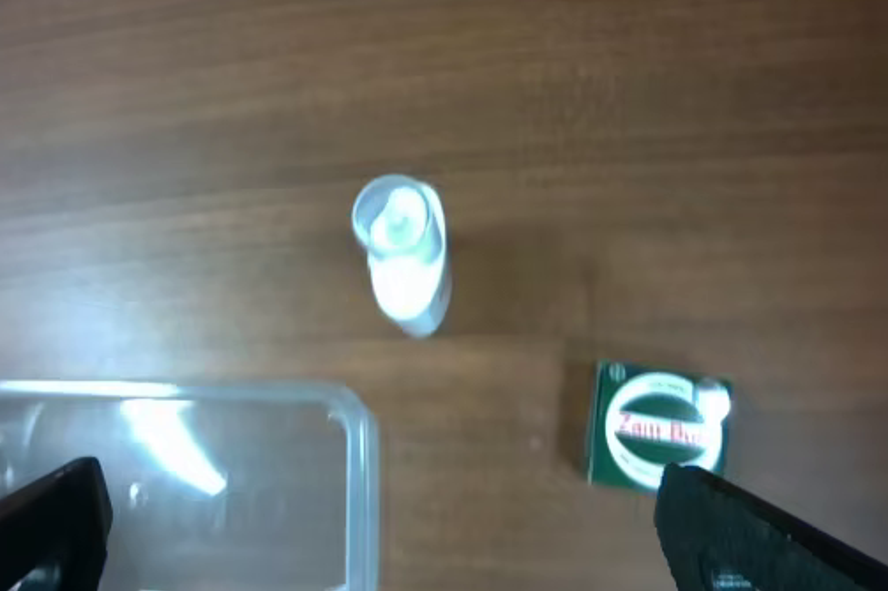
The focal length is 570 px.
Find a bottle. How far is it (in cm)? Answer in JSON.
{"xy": [396, 212], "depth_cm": 21.5}
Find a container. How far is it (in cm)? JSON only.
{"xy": [239, 463], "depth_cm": 33.6}
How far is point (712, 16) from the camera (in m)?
0.353
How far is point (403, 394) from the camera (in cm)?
33.2
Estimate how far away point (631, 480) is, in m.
0.282
